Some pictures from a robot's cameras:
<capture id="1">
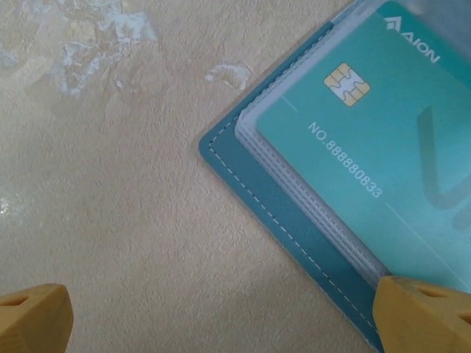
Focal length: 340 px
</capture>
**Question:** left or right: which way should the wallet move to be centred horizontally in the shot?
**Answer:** Left.

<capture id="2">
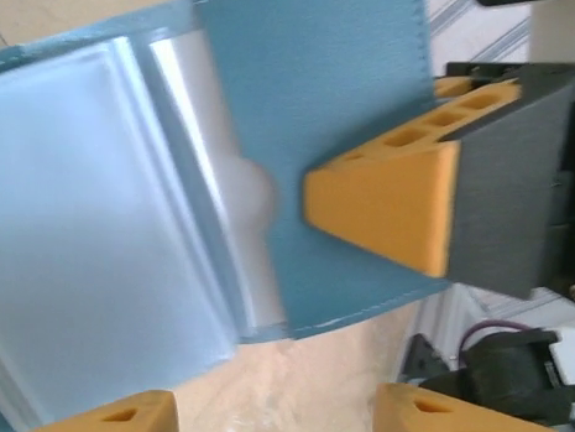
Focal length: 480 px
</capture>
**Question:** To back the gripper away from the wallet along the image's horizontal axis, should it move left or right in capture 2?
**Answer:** Right.

